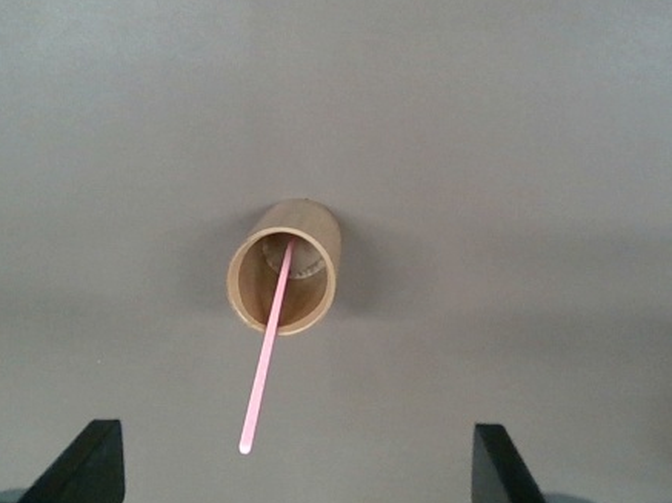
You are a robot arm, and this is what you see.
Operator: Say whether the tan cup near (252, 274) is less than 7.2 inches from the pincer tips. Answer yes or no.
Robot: No.
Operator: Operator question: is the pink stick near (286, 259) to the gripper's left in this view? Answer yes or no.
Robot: Yes.
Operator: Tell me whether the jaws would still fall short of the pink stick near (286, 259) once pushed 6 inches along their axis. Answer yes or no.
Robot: Yes.
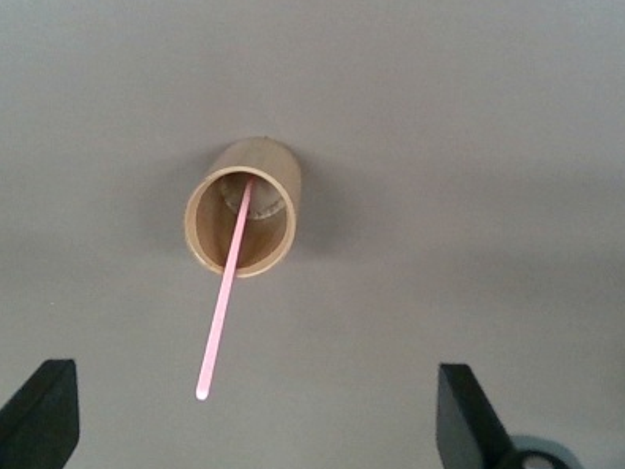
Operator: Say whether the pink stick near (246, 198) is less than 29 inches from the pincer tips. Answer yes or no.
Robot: Yes.
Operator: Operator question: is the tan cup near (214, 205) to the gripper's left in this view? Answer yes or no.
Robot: Yes.
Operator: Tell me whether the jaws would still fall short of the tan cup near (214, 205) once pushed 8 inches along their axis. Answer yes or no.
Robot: Yes.
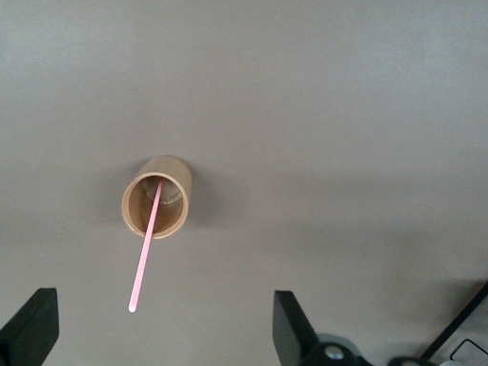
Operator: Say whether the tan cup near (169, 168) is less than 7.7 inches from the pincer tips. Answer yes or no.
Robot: No.
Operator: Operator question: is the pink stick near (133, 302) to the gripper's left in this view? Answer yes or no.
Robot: Yes.
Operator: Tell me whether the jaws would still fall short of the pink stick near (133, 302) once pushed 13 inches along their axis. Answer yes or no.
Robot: No.
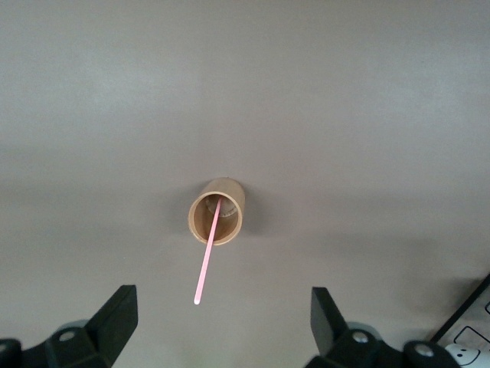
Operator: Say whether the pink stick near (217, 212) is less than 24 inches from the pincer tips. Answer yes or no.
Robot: Yes.
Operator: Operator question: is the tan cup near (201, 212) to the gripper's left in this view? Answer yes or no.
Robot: Yes.
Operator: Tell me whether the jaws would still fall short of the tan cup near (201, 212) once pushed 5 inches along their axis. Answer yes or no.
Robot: Yes.
